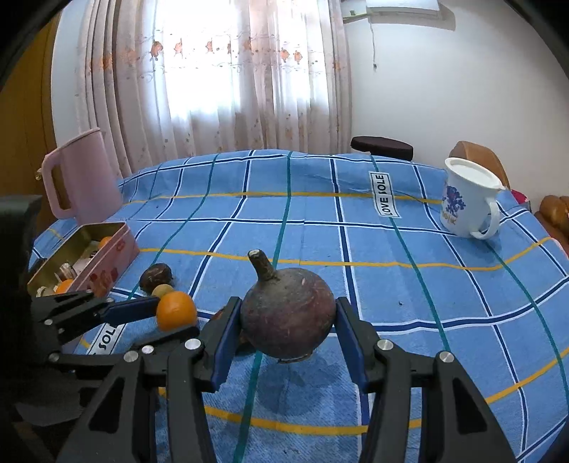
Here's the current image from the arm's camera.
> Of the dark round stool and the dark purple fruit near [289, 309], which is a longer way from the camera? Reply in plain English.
Ranking the dark round stool and the dark purple fruit near [289, 309] by depth, the farther comes out as the dark round stool.
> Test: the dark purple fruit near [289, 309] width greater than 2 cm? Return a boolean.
True
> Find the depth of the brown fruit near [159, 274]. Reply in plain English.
The camera depth at the brown fruit near [159, 274] is 19.1 cm.
